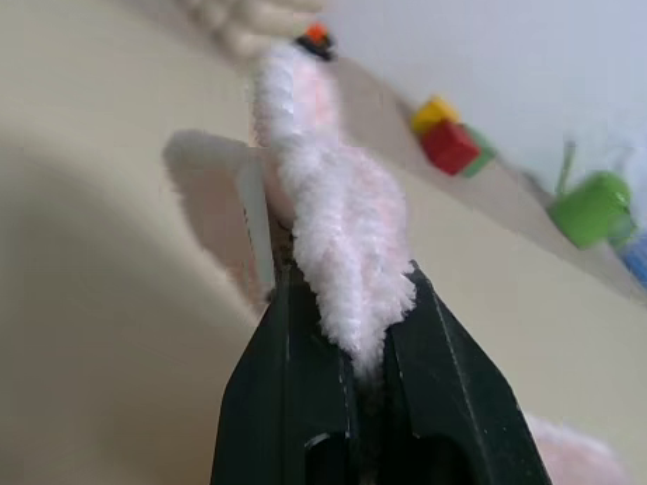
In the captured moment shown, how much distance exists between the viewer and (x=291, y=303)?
6.8 cm

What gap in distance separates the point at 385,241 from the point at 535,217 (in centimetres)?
68.9

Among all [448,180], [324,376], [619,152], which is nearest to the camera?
[324,376]

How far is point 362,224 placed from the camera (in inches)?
2.87

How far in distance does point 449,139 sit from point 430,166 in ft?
0.107

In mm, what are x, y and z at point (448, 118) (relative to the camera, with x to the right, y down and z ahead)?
(128, -128, 573)

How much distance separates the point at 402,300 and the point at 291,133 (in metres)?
0.039

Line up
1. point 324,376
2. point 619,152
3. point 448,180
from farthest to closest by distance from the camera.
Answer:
point 619,152, point 448,180, point 324,376

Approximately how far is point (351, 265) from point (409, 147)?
1.671 ft

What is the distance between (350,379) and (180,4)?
433 millimetres

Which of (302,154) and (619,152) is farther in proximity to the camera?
(619,152)

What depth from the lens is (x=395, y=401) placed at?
0.062 metres

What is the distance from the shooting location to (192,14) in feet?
1.411

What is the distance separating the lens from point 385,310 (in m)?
0.067

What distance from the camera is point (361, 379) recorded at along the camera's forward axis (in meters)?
0.065

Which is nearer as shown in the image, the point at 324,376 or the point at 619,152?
the point at 324,376

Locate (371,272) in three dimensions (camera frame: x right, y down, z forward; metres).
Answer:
(0.006, 0.004, 0.069)

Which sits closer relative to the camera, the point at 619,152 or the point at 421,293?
the point at 421,293

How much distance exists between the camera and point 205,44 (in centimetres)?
40.8

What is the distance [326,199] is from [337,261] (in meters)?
0.010

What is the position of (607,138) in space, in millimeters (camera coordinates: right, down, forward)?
(398, -148, 793)

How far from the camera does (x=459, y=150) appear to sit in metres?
0.566

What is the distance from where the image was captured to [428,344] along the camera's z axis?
6.6cm
